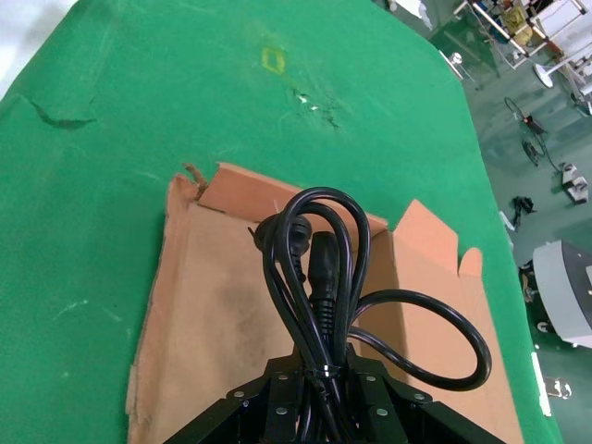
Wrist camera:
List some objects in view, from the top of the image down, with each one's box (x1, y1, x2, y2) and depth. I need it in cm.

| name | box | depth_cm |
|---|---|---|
| cardboard box | [127, 164, 524, 444] | 27.6 |
| white and grey machine | [533, 240, 592, 348] | 187.4 |

